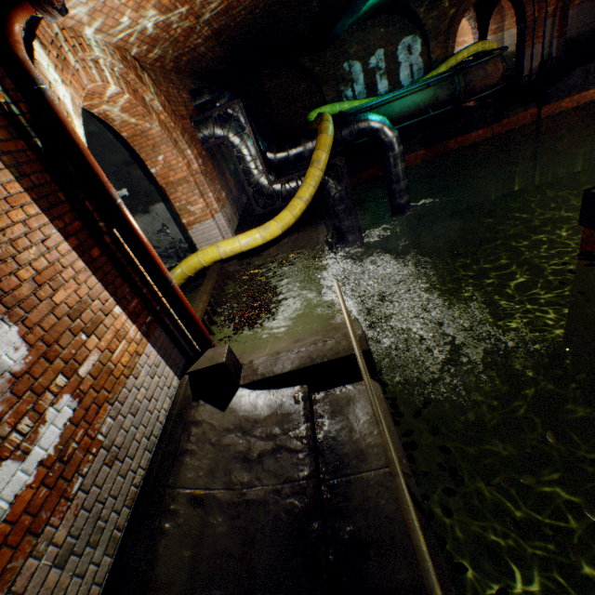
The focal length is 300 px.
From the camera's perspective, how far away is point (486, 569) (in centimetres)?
534

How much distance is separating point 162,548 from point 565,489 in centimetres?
770

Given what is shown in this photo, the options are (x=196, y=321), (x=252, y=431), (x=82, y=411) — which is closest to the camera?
(x=82, y=411)

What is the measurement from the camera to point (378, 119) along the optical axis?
8508 millimetres

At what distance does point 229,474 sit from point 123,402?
124cm

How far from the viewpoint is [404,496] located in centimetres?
140

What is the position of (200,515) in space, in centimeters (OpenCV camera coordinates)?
(-86, 194, 264)

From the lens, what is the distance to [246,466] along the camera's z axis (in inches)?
119

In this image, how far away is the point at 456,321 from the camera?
10.9 m

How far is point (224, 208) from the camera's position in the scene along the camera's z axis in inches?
307

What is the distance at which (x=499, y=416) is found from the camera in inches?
299

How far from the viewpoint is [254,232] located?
6.87m

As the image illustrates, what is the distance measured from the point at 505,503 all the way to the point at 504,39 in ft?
99.9

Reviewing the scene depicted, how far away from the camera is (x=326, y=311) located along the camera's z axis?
512cm

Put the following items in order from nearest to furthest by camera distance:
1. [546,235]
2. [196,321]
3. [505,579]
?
1. [196,321]
2. [505,579]
3. [546,235]

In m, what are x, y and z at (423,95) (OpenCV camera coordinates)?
(4.69, -7.53, 11.08)

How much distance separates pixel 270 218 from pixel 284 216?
9.53 feet

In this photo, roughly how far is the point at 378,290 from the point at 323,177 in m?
6.80

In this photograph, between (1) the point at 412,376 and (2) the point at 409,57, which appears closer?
(1) the point at 412,376

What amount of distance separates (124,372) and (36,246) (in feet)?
4.24

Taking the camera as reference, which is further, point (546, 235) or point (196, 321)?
point (546, 235)

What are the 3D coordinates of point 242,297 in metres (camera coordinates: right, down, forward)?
(-1.27, 0.01, 6.84)
